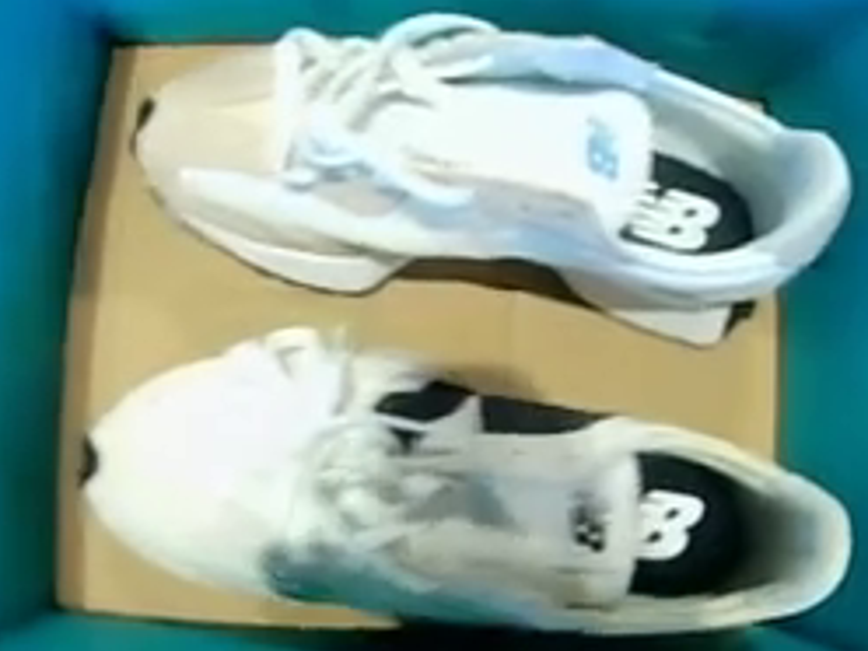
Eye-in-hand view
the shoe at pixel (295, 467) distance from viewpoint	245 millimetres.
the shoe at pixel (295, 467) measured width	80 millimetres.
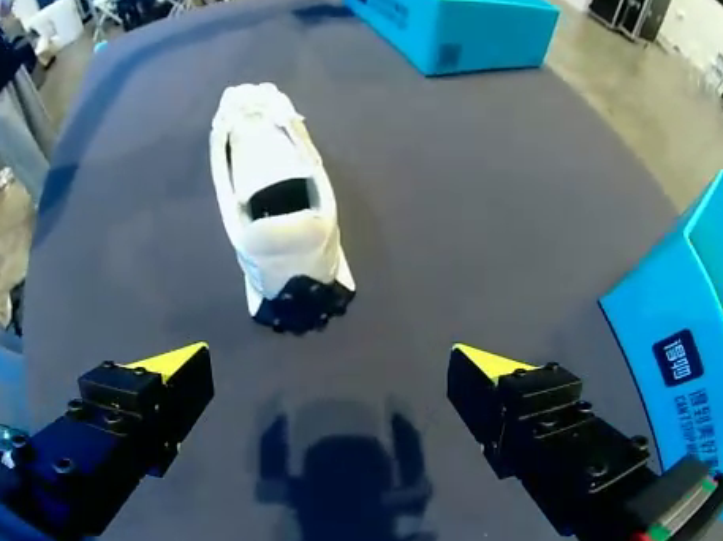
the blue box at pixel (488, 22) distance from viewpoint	408 millimetres.
